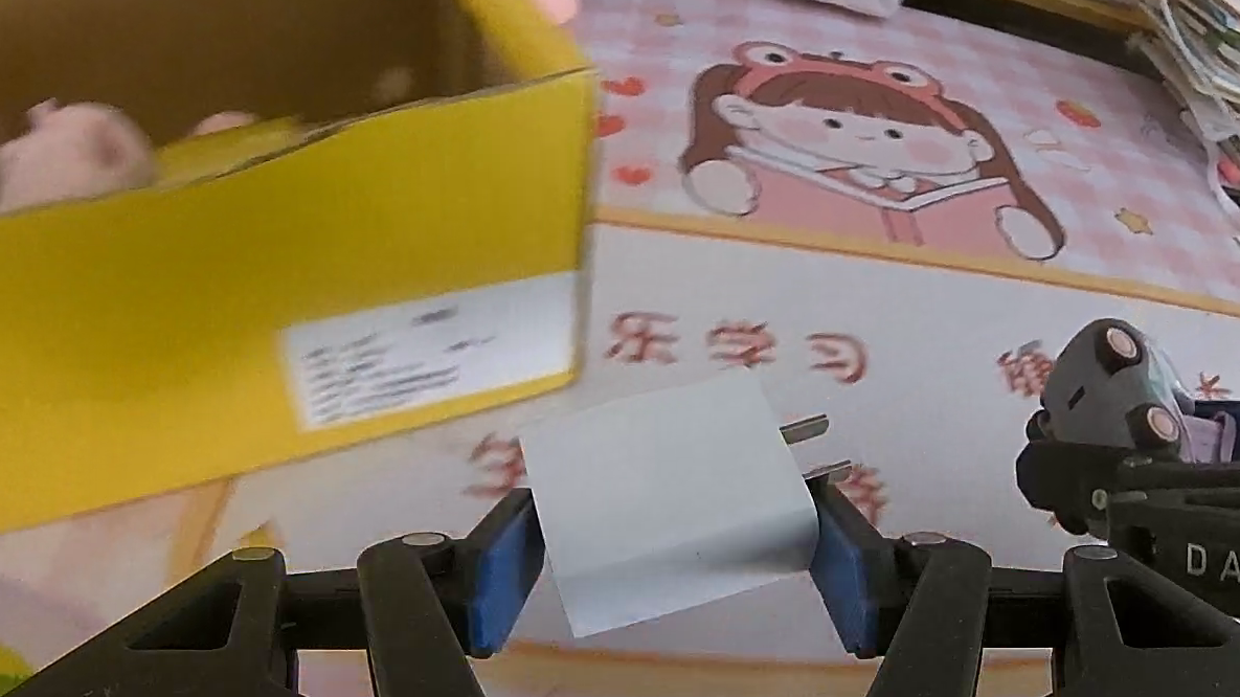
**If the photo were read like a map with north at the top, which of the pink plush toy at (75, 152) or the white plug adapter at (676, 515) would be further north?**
the pink plush toy

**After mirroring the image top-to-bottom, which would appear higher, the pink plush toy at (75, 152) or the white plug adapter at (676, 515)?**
the white plug adapter

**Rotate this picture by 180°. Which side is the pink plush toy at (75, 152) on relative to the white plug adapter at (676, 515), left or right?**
right

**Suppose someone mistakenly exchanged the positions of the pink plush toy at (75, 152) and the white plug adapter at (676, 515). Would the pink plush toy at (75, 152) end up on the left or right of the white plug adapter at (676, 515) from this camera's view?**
right

